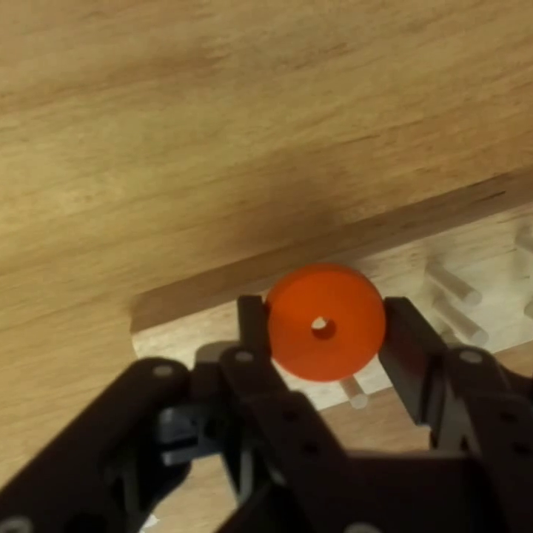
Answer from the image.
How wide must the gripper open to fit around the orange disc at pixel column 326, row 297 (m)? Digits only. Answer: 0.035
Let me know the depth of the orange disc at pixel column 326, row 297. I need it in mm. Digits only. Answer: 155
